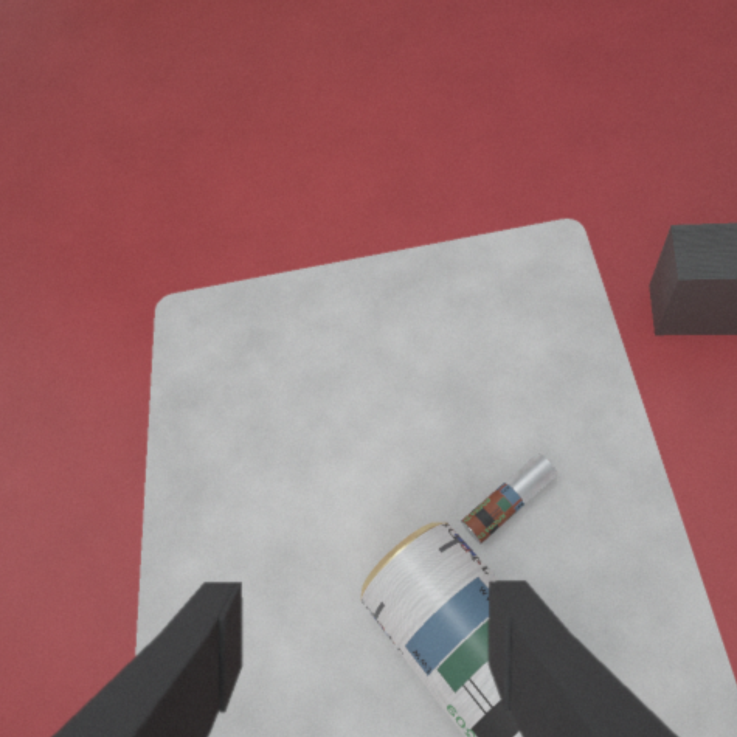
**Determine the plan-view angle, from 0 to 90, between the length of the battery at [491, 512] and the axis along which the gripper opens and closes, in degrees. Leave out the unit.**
39

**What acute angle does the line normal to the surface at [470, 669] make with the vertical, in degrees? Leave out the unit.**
17

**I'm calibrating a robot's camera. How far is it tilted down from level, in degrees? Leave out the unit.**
61

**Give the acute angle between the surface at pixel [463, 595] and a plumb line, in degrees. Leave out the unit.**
71

